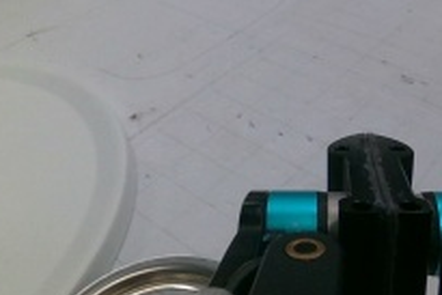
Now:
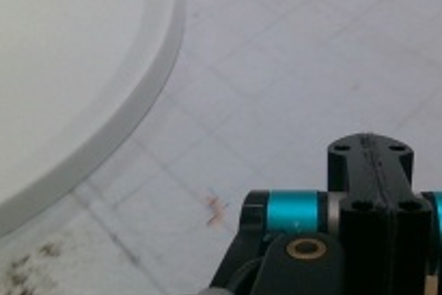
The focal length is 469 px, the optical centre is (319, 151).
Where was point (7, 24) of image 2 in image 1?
out of view
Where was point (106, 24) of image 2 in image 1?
[58, 196]
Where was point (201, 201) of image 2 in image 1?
out of view
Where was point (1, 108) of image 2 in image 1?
out of view
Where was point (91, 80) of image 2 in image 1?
[43, 259]
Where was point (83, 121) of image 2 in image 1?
out of view
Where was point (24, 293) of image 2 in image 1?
out of view
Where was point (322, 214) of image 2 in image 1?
on the gripper
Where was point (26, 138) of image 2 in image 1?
out of view
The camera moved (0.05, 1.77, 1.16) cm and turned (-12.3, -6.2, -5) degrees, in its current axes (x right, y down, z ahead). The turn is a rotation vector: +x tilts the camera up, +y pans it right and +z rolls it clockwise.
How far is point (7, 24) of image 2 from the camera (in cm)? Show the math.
Same point in image 1: out of view, so can't triangulate
Depth by eye: about 17.3 cm
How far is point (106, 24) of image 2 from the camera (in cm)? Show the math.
Same point in image 1: (58, 196)
Lens distortion: small
Corrected for the turn = (58, 196) rotated by (12.3, 6.2, 5) degrees = (121, 75)
Parallax in y = 75 - 24 = 51 px
Pixels from centre = 75 - 151 = -76 px
Depth = (focal length * move down - pixels from centre * move ahead) / parallax = (469 * 1.77 - (-76) * 1.16) / 51 = (830.13 - (-88.16)) / 51 = 918.29 / 51 = 18.0 cm
